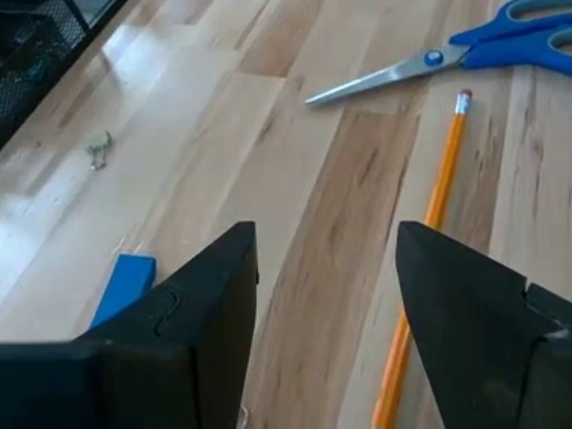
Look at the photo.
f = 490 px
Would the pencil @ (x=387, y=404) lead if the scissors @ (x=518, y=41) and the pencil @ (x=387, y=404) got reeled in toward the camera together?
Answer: yes
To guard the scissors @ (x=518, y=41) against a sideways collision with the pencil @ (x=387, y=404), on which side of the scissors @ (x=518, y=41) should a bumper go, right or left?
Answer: left
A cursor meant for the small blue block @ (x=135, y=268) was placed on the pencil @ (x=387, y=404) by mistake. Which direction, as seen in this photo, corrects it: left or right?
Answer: left
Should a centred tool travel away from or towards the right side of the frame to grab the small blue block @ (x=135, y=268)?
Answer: away from
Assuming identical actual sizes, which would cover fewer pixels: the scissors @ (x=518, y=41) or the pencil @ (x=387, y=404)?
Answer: the scissors
